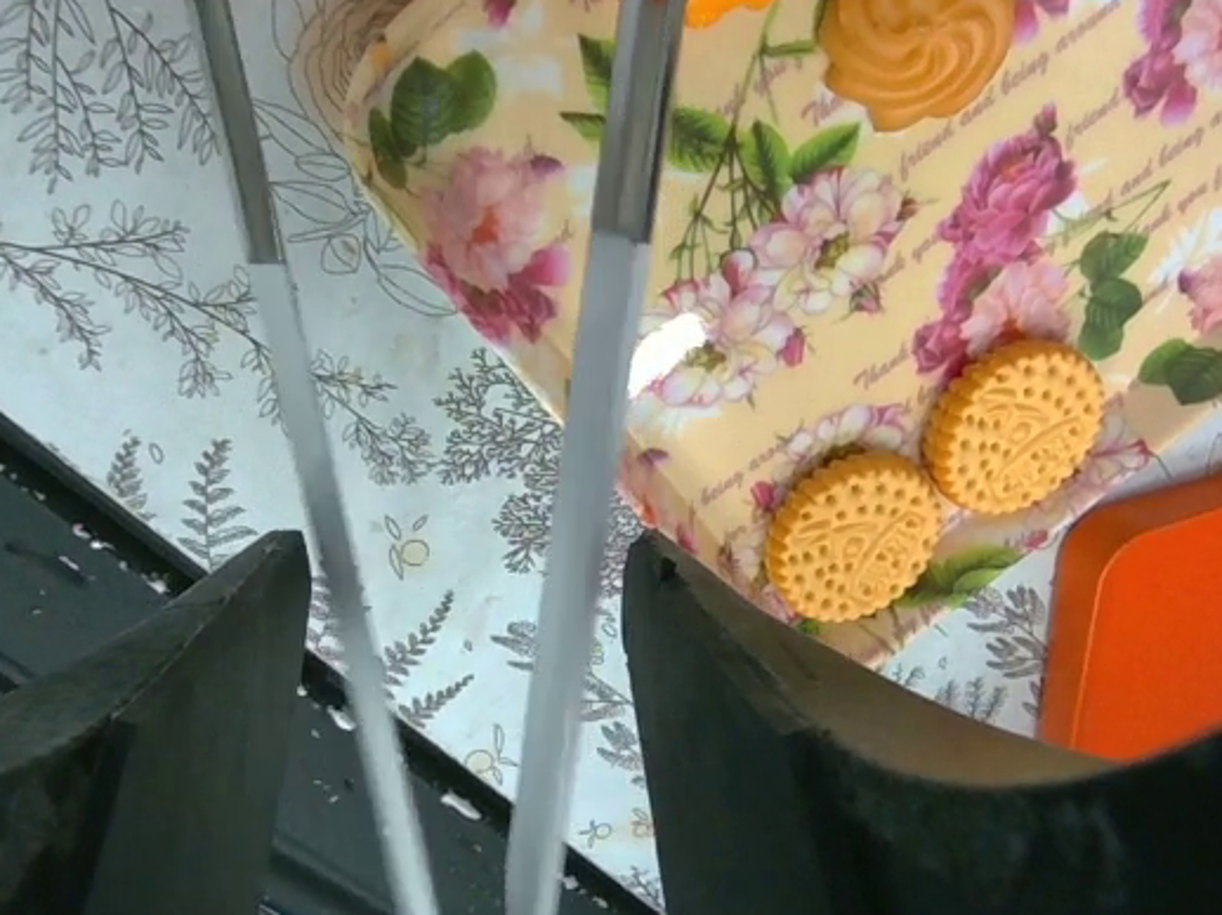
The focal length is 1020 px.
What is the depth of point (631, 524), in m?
0.268
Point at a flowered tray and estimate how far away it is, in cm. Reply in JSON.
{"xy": [1121, 215], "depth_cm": 25.4}
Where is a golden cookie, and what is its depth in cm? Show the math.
Location: (1017, 416)
Edges: (946, 495), (1085, 357)
Span in pixels = sqrt((1085 - 946)^2 + (495 - 357)^2) = 196 px
Actual span ≈ 4.8 cm
Depth = focal length * actual span / span in pixels = 1020 * 4.8 / 196 = 25.0 cm
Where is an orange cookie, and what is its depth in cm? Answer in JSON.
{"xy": [918, 5], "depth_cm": 20.9}
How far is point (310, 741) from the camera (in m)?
0.274
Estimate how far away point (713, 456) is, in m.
0.261
